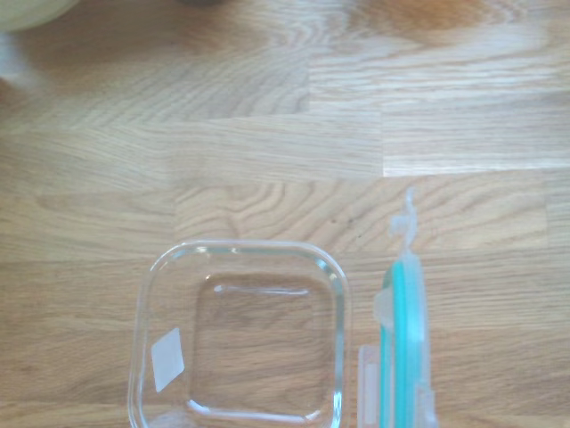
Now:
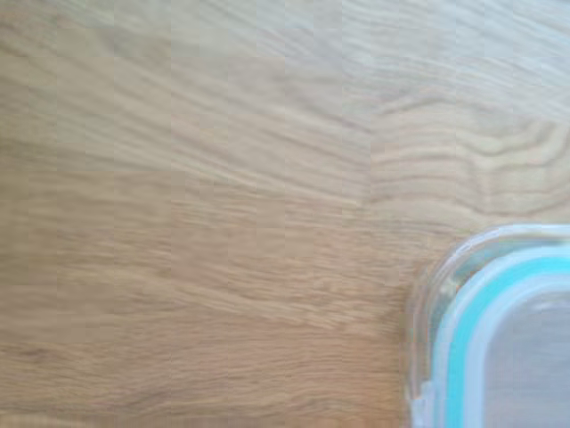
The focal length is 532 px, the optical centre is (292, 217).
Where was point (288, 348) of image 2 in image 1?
[145, 344]
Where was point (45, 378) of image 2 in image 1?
[31, 379]
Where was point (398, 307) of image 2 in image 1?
[201, 310]
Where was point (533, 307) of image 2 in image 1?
[272, 294]
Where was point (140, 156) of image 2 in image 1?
[61, 257]
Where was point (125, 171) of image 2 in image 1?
[55, 266]
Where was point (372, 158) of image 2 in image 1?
[175, 229]
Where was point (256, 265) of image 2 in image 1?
[123, 302]
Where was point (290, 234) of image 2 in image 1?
[138, 281]
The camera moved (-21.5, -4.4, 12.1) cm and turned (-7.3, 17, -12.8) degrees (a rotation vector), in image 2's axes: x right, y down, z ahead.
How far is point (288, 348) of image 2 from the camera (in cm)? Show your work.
In image 1: (145, 344)
Lens distortion: small
Corrected for the turn = (145, 344) rotated by (7.3, -17, 12.8) degrees = (-61, 228)
Shift in x = -61 - 288 = -349 px
Pixels from centre = -61 - 292 = -353 px
Depth = (focal length * move right - pixels from centre * move ahead) / shift = (532 * (-21.5) - (-353) * 12.1) / (-349) = (-11438 - (-4271.3)) / (-349) = -7166.7 / (-349) = 20.5 cm
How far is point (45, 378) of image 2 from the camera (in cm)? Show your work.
In image 1: (31, 379)
Lens distortion: small
Corrected for the turn = (31, 379) rotated by (7.3, -17, 12.8) degrees = (-225, 243)
Shift in x = -225 - 45 = -270 px
Pixels from centre = -225 - 292 = -517 px
Depth = (focal length * move right - pixels from centre * move ahead) / shift = (532 * (-21.5) - (-517) * 12.1) / (-270) = (-11438 - (-6255.7)) / (-270) = -5182.3 / (-270) = 19.2 cm
